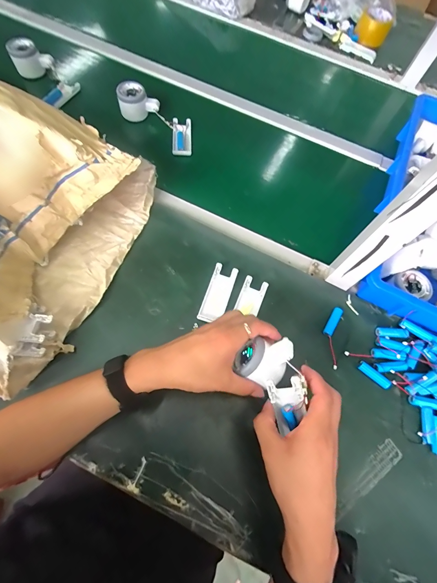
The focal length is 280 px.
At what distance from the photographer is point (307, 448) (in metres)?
0.283

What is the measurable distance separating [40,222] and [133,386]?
308 mm

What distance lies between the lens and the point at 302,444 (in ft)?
0.936

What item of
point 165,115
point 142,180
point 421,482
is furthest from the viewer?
point 165,115

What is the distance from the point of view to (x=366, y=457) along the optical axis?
0.396 m

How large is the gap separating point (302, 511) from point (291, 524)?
0.051ft

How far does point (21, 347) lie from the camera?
15.29 inches

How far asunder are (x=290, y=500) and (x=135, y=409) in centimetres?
23.1

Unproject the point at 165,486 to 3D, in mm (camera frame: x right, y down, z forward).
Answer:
(-68, 250, 357)

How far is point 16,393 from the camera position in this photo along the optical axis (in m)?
0.392

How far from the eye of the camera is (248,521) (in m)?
0.351

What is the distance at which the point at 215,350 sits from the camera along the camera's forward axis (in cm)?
31.5

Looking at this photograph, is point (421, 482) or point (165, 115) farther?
point (165, 115)

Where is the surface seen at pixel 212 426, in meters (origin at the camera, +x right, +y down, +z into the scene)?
(-0.008, 0.190, 0.394)

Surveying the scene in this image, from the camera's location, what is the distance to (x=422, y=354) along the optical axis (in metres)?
0.448

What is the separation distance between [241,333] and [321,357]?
0.622 ft

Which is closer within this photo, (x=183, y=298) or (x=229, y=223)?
(x=183, y=298)

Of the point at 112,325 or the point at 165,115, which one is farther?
the point at 165,115

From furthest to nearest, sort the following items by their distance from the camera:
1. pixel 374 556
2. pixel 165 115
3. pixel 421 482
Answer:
1. pixel 165 115
2. pixel 421 482
3. pixel 374 556

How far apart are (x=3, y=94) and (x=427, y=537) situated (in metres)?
0.812

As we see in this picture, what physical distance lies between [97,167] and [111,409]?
0.338 meters

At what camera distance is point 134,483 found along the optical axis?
14.10 inches

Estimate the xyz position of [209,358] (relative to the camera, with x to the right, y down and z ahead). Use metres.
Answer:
(-0.010, 0.075, 0.314)
